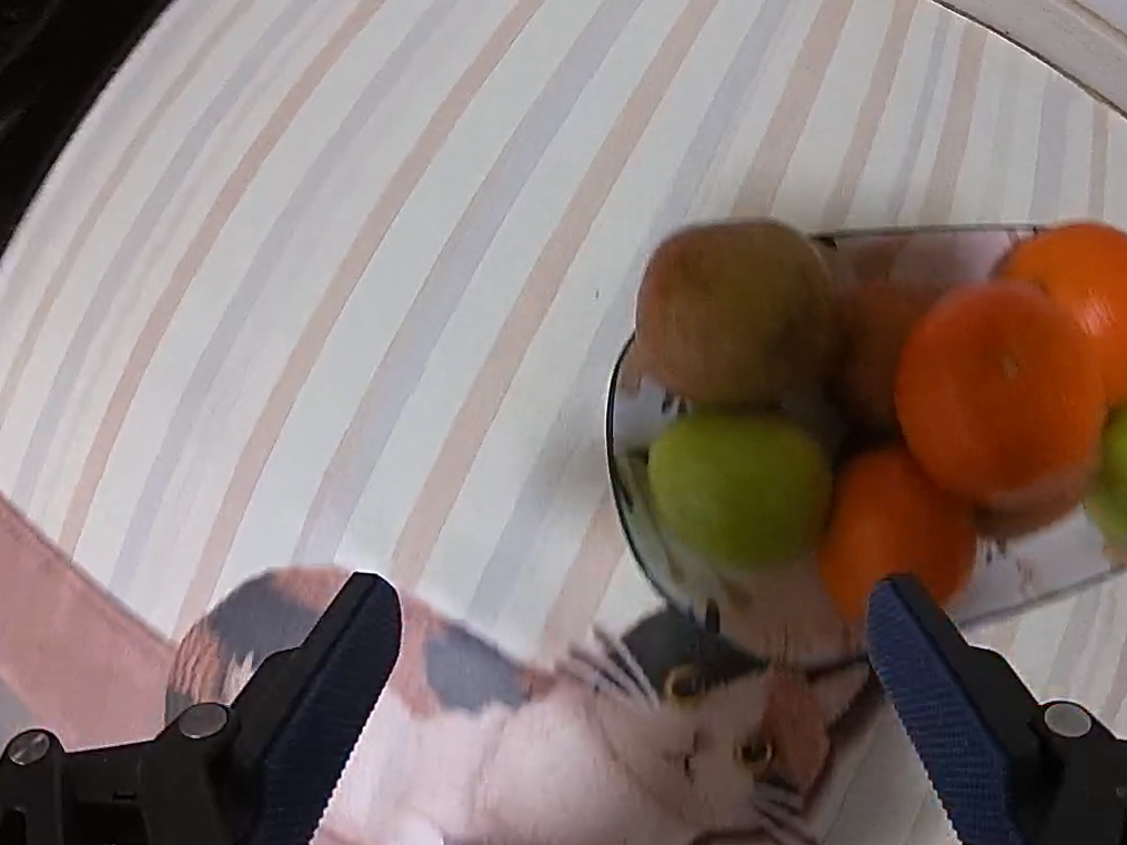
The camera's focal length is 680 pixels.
1. Quick check: width of the brown fruit at column 738, row 322?
5.9 centimetres.
2. Give me the depth of the brown fruit at column 738, row 322.
18.9 centimetres.
